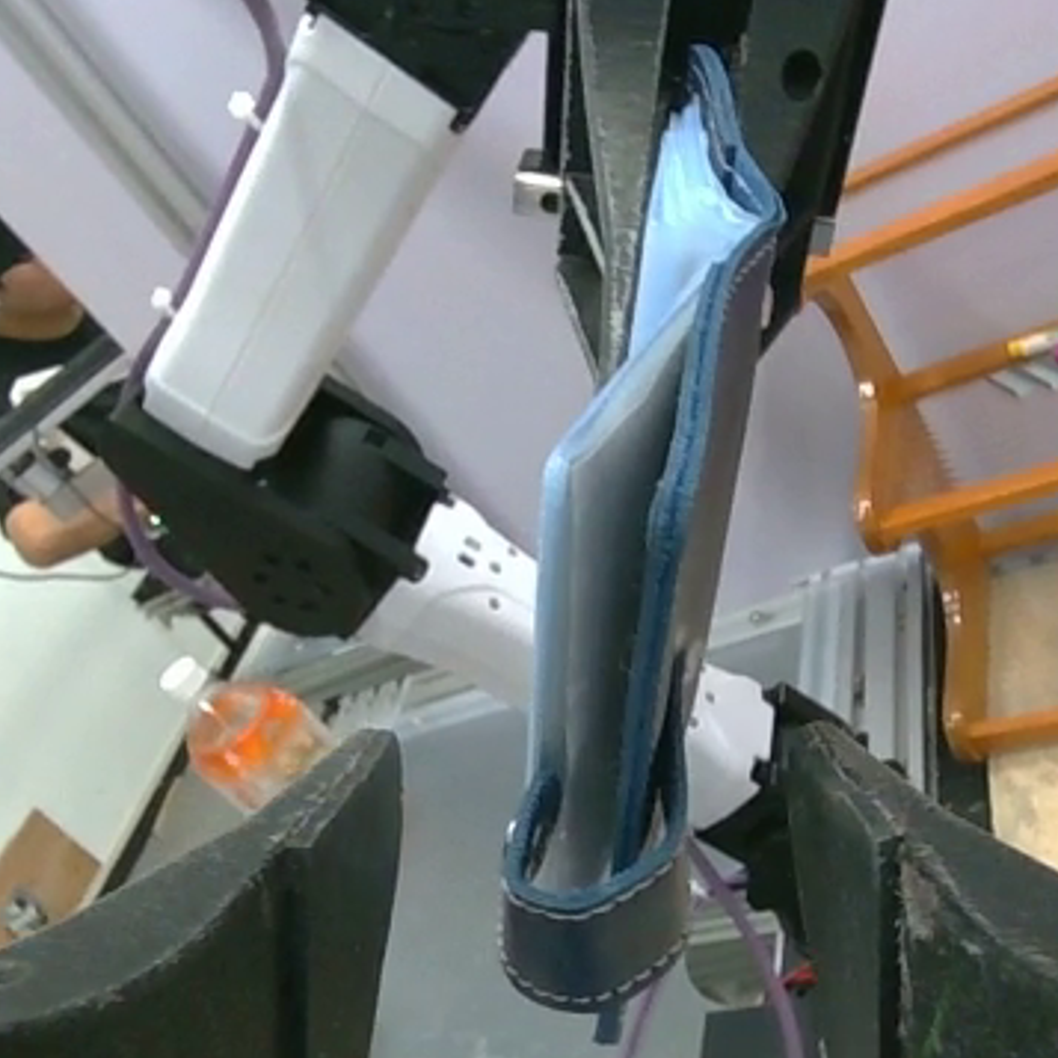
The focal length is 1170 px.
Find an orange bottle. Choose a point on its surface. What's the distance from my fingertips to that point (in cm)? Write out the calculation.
Where the fingertips would meet: at (591, 738), depth ≈ 15.0 cm
Orange bottle: at (256, 739), depth ≈ 88.5 cm
Forward = object depth - fingertip depth = 88.5 - 15.0 = 73.5 cm
Right of the fingertips ≈ -26.1 cm
Down from the fingertips ≈ 7.9 cm
Straight-line distance = √(forward² + right² + down²) = √(73.5² + (-26.1)² + 7.9²) = 78.4 cm
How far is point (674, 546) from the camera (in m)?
0.131
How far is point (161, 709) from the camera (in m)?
3.149
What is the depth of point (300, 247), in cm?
37.9
